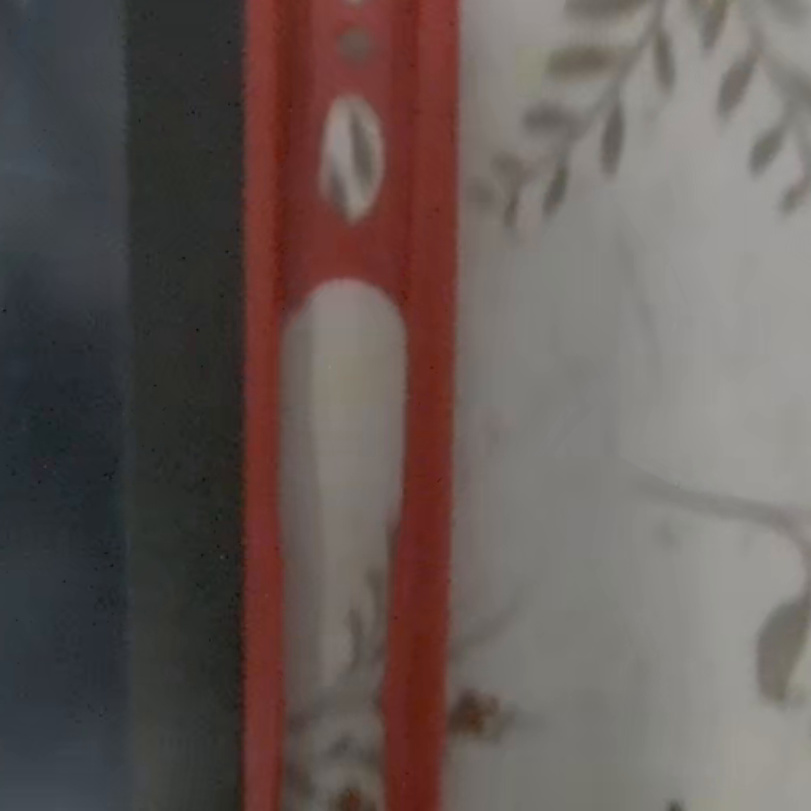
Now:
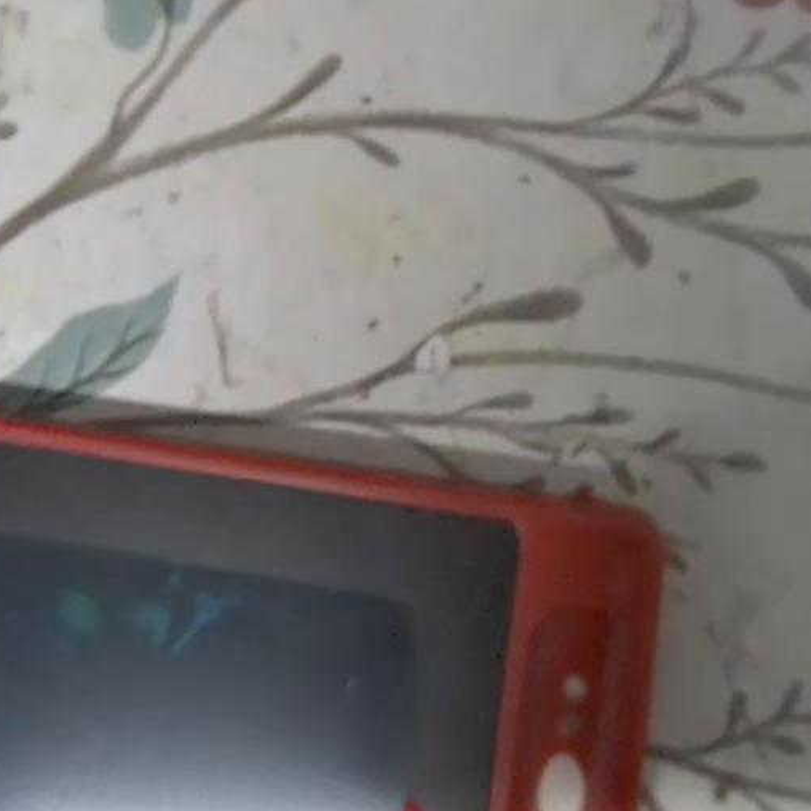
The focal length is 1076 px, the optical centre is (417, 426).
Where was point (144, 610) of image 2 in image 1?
moved
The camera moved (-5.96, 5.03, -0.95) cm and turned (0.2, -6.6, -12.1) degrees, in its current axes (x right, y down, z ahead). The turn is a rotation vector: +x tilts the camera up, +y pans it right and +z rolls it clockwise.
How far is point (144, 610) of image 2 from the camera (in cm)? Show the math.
Match in image 1: it moved, so can't triangulate
Estimated depth ≈ 12.3 cm
